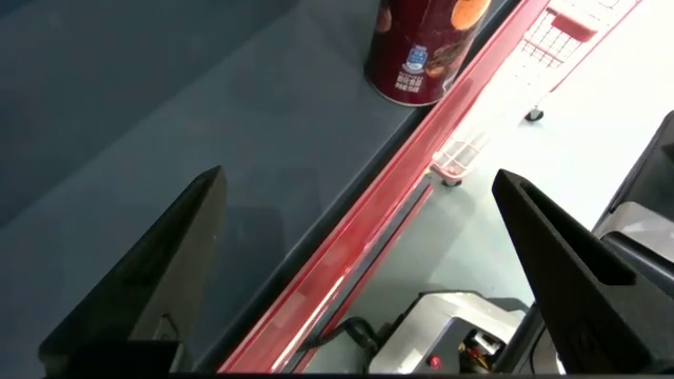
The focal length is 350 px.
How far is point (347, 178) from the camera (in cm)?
22.4
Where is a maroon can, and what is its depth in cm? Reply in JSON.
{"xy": [427, 27], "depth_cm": 19.6}
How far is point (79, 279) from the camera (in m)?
0.19
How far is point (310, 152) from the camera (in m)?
0.23
